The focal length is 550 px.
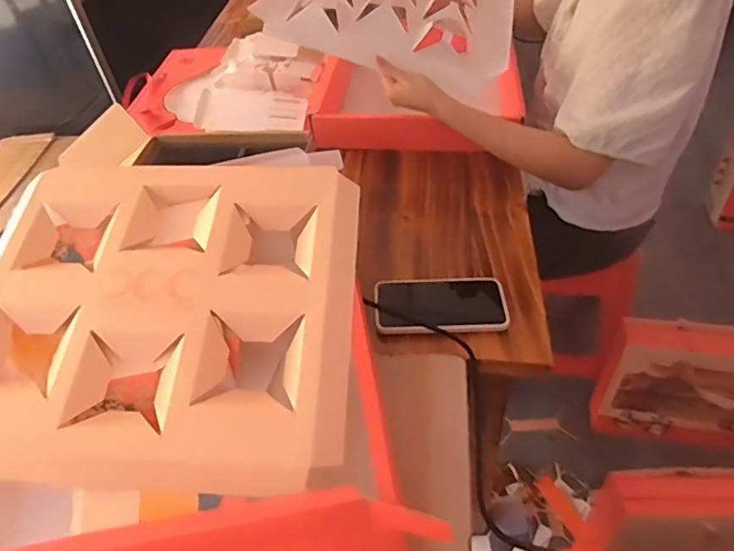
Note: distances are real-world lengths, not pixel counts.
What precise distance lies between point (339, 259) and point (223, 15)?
45.47 inches

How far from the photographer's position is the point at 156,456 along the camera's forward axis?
46.0 centimetres

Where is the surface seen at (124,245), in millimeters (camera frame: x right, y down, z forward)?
(-243, -31, 547)

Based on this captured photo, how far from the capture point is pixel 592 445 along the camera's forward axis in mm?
1368

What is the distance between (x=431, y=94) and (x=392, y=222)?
0.646 feet

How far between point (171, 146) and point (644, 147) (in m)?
0.692

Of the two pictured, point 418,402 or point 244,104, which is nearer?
point 418,402

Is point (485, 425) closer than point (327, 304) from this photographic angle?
No

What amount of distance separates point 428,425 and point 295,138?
0.475m

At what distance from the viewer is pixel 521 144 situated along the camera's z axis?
810mm

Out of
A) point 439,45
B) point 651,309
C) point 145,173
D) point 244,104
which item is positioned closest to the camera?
point 145,173

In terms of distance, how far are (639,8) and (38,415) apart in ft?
2.652

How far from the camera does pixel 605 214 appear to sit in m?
0.941

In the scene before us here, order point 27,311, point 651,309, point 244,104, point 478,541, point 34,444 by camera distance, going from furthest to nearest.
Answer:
point 651,309 → point 478,541 → point 244,104 → point 27,311 → point 34,444

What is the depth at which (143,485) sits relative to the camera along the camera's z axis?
1.489 ft

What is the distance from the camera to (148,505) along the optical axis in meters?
0.449

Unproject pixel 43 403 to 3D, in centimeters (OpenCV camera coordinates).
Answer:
(-27.7, 10.8, 47.6)

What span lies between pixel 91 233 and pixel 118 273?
8.8 centimetres

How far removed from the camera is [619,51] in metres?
0.731

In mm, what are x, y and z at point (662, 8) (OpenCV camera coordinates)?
(358, -326, 662)

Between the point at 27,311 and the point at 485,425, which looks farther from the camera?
the point at 485,425

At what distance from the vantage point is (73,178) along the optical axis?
60.4 cm

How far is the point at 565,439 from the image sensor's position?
1.322 meters
